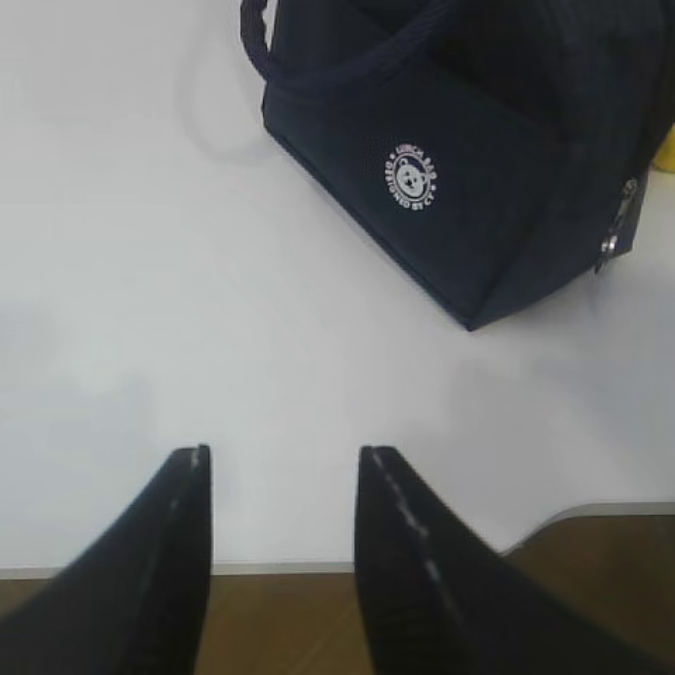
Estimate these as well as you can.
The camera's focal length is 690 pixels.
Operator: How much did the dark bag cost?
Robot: I can't tell from the photo.
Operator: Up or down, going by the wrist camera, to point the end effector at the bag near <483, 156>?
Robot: up
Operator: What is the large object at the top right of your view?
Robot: It is a dark navy lunch bag with a white bear logo.
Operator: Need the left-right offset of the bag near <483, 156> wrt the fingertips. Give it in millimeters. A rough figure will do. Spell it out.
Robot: eighty-four millimetres right
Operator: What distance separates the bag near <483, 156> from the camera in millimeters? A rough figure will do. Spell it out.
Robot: two hundred ninety millimetres
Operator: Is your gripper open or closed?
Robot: My gripper is open, with a gap between its two fingers.
